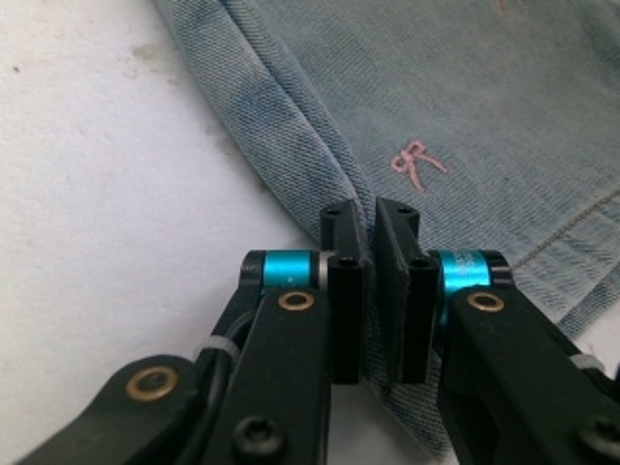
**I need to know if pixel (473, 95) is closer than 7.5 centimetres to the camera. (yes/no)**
No

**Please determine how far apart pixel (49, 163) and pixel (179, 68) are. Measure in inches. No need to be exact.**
It's about 2 inches.

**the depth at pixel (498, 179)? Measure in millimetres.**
135 millimetres, roughly.

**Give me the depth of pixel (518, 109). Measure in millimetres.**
It's 162 millimetres away.

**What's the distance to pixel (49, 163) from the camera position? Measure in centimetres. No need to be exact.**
Approximately 12 centimetres.

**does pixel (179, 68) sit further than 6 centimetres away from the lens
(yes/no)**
Yes

